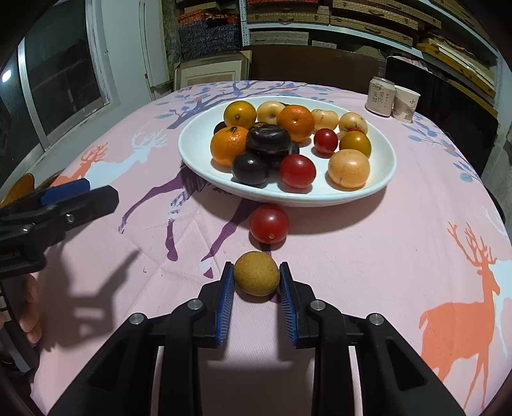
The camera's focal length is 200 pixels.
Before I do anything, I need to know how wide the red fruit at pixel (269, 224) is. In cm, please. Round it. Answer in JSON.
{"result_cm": 3}
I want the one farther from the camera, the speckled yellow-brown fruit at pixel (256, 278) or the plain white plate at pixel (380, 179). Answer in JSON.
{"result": "plain white plate"}
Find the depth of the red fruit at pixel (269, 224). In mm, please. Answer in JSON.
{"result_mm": 134}
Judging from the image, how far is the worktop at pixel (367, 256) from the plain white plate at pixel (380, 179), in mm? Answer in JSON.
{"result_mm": 69}
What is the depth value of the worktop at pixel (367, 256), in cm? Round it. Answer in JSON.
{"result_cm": 14}
